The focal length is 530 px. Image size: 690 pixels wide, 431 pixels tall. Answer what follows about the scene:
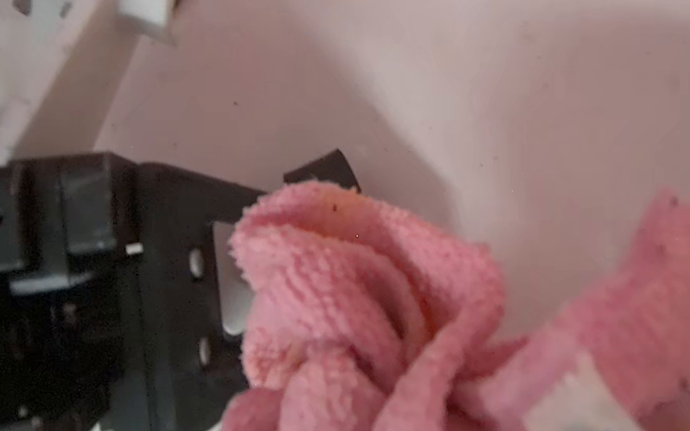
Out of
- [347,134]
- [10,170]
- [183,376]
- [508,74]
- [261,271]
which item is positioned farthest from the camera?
[347,134]

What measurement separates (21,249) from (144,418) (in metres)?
0.047

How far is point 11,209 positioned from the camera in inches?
4.52

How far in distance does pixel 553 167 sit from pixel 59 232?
0.430ft

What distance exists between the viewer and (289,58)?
201mm

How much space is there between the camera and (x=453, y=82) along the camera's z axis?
0.561 feet

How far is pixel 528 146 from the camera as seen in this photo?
0.160 meters

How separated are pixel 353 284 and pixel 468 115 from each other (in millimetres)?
99

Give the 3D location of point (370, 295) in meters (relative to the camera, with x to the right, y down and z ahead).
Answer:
(0.005, 0.012, 0.089)

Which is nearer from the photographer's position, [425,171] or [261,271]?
[261,271]

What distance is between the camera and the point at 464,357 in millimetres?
79

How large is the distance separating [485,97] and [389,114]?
0.112 ft

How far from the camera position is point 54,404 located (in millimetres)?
126

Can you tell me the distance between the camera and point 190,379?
139 mm

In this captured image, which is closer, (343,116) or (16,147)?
(16,147)

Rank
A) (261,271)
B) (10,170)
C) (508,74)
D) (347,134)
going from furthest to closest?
(347,134) > (508,74) > (10,170) > (261,271)

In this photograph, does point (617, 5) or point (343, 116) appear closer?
point (617, 5)

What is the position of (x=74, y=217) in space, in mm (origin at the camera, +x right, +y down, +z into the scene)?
(-58, 0, 122)

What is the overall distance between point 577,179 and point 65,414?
14.3 centimetres

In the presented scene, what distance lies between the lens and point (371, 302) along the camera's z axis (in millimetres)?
87

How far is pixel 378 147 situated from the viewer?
0.184 metres

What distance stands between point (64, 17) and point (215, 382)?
0.322 feet

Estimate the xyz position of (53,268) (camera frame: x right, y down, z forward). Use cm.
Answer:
(-6.1, 1.0, 12.1)
